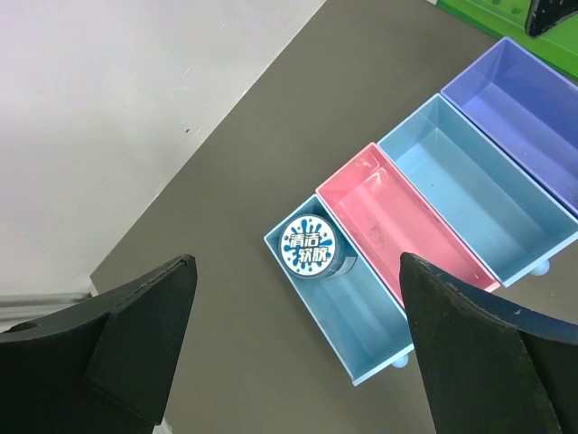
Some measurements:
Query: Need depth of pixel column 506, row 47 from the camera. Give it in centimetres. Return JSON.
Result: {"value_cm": 31.7}
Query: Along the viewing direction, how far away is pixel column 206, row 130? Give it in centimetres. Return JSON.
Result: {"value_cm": 50.4}
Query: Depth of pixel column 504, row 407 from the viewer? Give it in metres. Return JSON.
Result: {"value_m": 0.073}
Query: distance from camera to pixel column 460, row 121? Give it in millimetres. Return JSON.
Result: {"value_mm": 323}
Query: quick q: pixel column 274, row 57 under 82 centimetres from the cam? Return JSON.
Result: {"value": true}
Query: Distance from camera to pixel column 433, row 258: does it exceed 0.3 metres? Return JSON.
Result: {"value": true}
